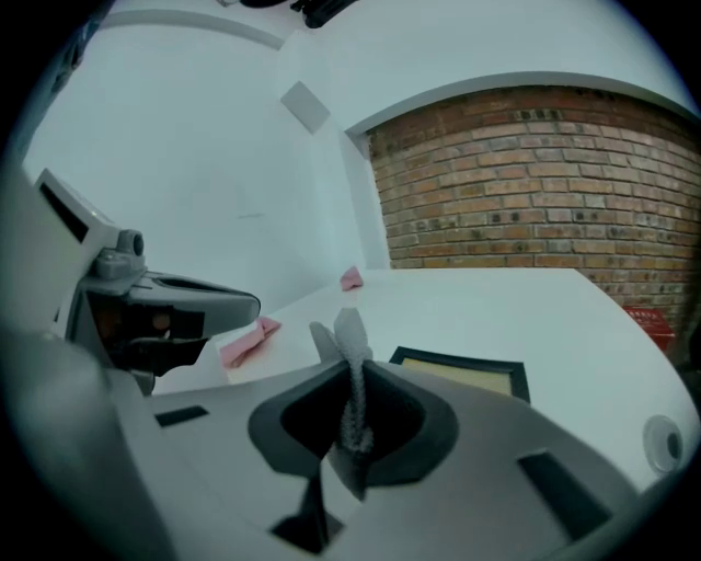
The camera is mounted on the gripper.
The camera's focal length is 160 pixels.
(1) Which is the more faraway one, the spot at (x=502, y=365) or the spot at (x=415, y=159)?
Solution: spot at (x=415, y=159)
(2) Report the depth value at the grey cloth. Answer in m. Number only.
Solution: 0.12
